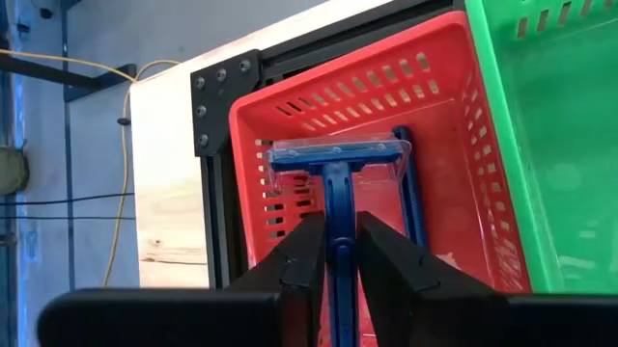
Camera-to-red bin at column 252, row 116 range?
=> 157 mm
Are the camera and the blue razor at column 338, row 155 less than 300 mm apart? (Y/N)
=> Y
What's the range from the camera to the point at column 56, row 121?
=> 2148 mm
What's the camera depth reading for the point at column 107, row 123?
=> 1830 mm
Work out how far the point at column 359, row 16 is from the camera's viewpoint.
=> 167 mm
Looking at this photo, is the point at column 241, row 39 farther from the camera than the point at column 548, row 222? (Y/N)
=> Y
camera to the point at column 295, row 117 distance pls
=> 163 mm
